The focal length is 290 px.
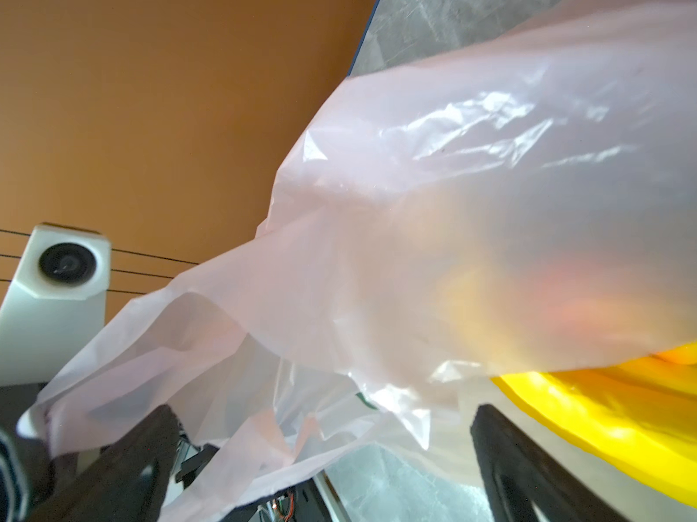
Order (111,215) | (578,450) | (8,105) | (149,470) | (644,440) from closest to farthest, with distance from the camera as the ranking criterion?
1. (149,470)
2. (644,440)
3. (578,450)
4. (8,105)
5. (111,215)

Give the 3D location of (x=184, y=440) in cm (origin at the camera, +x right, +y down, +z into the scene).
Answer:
(-9.2, 9.4, 16.1)

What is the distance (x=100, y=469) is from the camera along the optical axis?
0.065 m

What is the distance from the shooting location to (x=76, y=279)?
0.446 feet

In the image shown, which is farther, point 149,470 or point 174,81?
point 174,81

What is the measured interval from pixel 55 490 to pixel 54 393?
0.117 ft

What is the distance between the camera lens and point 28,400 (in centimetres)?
12.0

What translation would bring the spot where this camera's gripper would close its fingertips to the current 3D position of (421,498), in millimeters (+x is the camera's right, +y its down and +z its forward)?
(80, 178, 214)

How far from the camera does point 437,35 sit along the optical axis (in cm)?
39.1

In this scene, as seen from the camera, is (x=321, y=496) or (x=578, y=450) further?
(x=321, y=496)

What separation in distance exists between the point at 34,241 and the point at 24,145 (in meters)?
0.386

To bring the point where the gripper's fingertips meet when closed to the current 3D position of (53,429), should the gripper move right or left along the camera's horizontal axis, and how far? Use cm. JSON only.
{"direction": "left", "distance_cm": 11.1}

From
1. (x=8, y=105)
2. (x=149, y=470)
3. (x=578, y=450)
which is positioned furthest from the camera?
(x=8, y=105)

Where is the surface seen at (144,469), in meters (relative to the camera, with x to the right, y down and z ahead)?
(-0.055, 0.052, 0.076)

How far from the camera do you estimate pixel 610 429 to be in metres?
0.166

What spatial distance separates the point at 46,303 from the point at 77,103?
389mm

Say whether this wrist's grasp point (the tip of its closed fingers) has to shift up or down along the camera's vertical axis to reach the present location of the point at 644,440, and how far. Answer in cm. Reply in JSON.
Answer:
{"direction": "down", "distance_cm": 3.6}

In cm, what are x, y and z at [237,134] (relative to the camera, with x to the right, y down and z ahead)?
(-19.8, -21.0, 49.9)

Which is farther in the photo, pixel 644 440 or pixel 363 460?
pixel 363 460

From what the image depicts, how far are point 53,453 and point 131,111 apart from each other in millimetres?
451

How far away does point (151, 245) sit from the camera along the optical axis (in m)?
0.493

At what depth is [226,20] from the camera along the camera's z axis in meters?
0.425

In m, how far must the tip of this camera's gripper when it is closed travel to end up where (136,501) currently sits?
0.054

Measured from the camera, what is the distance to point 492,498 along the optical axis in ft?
0.295

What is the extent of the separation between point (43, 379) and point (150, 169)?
15.89 inches

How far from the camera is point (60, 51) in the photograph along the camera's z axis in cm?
33.6

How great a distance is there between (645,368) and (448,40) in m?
0.379
